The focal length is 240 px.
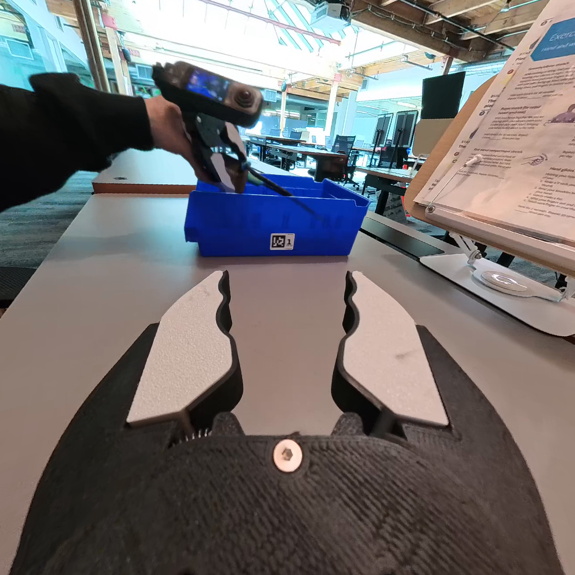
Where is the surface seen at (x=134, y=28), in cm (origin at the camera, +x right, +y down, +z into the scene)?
(-283.2, -480.7, 446.9)

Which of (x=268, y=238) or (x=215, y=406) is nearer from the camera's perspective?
(x=215, y=406)

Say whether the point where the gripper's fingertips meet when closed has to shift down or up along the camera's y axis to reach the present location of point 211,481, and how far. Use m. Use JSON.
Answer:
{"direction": "down", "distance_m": 0.045}

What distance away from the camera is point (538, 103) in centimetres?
31.2

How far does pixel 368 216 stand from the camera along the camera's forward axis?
2.377 feet

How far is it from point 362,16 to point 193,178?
629.5 cm

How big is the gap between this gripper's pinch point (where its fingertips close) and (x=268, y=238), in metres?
0.259

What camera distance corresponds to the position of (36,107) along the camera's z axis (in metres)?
0.280

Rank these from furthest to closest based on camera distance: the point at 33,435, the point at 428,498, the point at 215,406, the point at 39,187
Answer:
the point at 39,187 > the point at 33,435 > the point at 215,406 > the point at 428,498

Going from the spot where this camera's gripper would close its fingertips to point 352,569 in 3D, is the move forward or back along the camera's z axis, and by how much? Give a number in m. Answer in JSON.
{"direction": "back", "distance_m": 0.107}

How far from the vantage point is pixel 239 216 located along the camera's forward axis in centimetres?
35.8

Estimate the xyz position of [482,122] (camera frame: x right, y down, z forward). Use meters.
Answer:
(0.288, -0.244, 0.357)

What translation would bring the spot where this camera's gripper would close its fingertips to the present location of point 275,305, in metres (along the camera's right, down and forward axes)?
(-0.015, 0.031, 0.153)

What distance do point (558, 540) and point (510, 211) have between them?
313 millimetres

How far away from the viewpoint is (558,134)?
29.0cm

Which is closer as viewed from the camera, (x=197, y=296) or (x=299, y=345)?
(x=197, y=296)

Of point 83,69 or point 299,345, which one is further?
point 83,69

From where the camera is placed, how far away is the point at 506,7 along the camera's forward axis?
435.5 centimetres

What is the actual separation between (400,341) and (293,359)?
157 millimetres

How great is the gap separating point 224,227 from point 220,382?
1.070 feet

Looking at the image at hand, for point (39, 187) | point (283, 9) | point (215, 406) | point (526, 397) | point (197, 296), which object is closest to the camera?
point (215, 406)

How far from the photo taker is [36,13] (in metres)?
3.935

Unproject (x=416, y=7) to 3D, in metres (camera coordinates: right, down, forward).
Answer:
(2.283, -4.966, 4.271)

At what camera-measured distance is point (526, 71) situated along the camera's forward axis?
1.086ft

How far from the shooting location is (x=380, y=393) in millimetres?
66

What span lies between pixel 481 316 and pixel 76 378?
446 mm

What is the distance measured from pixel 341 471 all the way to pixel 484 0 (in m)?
7.247
